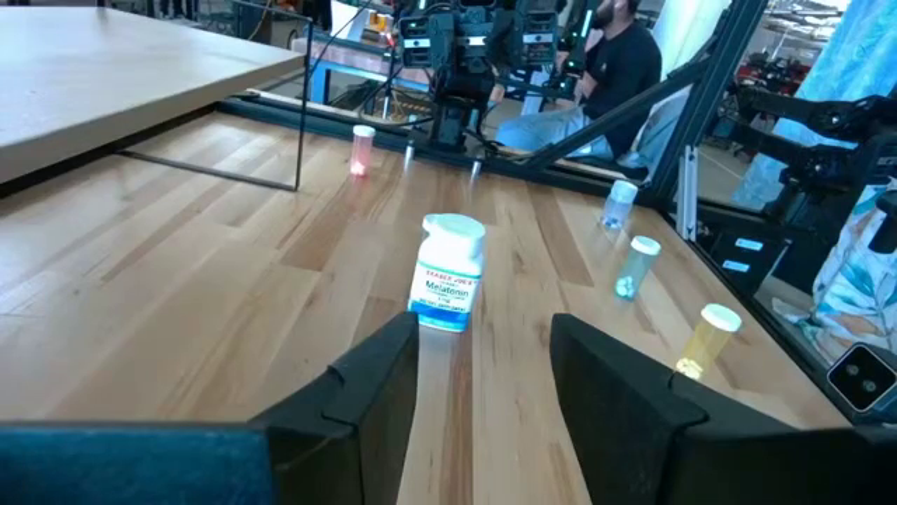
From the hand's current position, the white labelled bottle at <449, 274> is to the left.
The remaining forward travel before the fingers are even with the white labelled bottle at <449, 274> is 0.210 metres.
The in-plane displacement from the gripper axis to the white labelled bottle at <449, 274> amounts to 0.013 metres to the left and 0.070 metres down.
